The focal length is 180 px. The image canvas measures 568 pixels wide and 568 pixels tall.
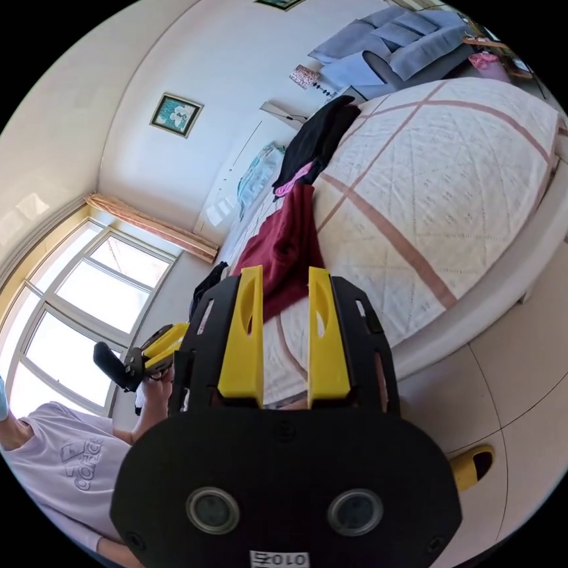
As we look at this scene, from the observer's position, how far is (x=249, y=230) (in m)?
0.842

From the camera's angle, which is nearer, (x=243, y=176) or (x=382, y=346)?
(x=382, y=346)

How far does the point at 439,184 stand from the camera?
0.093 meters

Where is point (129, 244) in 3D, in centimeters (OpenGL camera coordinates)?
(-201.1, 52.9, -187.6)

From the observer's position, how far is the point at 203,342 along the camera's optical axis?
73 mm

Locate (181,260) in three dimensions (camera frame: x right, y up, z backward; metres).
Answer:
(-1.240, 0.293, -2.042)

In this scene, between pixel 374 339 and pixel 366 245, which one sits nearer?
pixel 374 339

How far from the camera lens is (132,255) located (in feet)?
6.086

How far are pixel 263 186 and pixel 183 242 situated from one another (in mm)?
1212

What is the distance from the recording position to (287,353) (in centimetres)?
20.0

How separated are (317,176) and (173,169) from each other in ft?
7.105

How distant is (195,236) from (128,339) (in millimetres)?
1449

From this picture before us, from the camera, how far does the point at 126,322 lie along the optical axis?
139.7 centimetres

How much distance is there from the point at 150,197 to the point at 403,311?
2685mm

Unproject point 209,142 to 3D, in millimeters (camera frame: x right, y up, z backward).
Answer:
(-775, 1467, -1512)

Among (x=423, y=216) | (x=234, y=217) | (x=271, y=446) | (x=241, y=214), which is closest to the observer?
(x=271, y=446)

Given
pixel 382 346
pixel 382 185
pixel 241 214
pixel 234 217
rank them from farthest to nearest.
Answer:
pixel 234 217 > pixel 241 214 > pixel 382 185 > pixel 382 346

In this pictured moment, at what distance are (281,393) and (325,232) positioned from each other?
0.664 feet

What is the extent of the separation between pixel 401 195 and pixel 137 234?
278.1 cm

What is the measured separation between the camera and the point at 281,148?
141.3 cm

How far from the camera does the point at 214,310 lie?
0.283ft

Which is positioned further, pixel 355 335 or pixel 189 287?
pixel 189 287

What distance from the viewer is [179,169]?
1.664 meters
